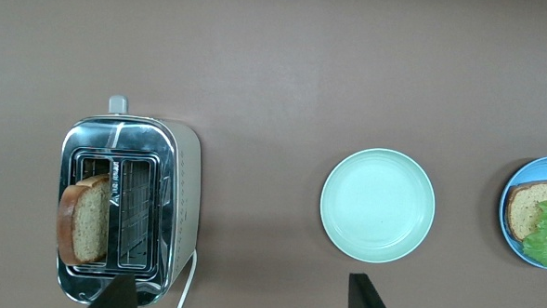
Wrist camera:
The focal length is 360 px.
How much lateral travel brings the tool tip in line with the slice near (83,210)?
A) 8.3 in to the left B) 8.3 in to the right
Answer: A
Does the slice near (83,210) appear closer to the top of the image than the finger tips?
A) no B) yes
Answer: B
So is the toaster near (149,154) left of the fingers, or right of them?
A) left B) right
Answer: A
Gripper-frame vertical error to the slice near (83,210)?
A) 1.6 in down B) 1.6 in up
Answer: A
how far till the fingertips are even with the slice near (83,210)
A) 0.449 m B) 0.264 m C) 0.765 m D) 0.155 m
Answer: B
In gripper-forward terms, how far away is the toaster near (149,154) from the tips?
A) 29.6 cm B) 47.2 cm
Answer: A
